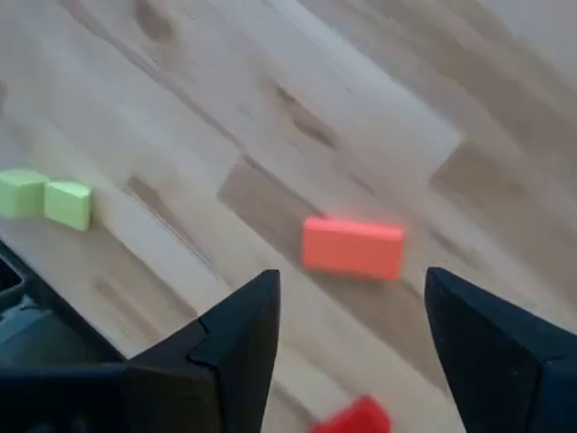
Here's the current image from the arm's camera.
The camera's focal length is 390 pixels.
Prompt: How far is the spot at (339, 271) from where the picture was taken? Reply in plain English.
Response: I'd estimate 0.257m.

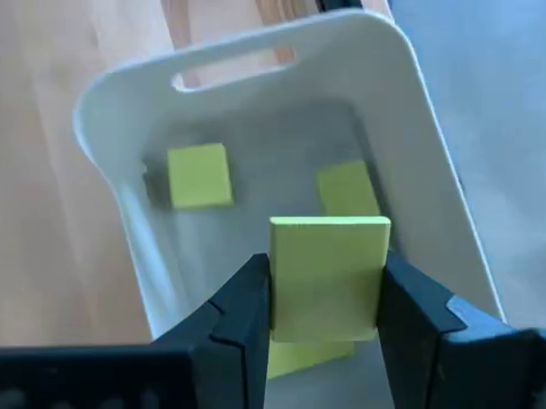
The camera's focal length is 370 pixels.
Prompt: How far is the spot at (192, 225) from where the picture was taken? Reply in plain English.
Response: I'd estimate 0.219m.

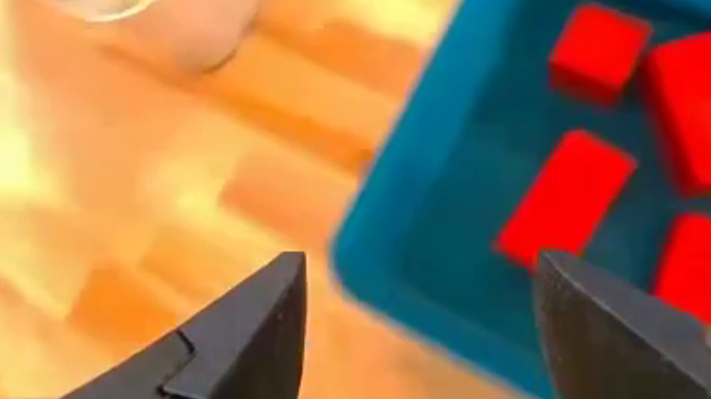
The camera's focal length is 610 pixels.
Prompt: How far is the spot at (454, 398) from where the picture was taken? Reply in plain English.
Response: I'd estimate 0.278m.

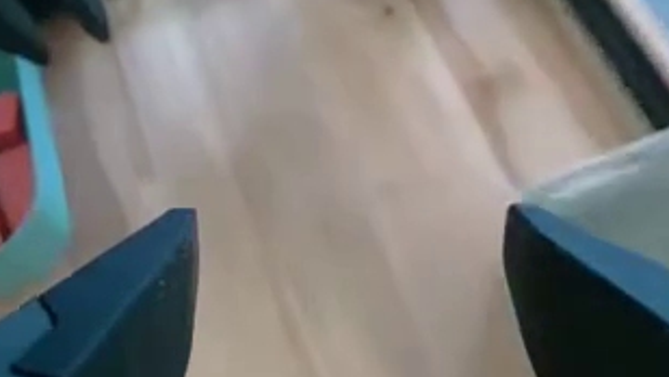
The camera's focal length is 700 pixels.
Prompt: How far is the spot at (291, 100) from where the picture was taken? Reply in plain English.
Response: I'd estimate 0.477m.

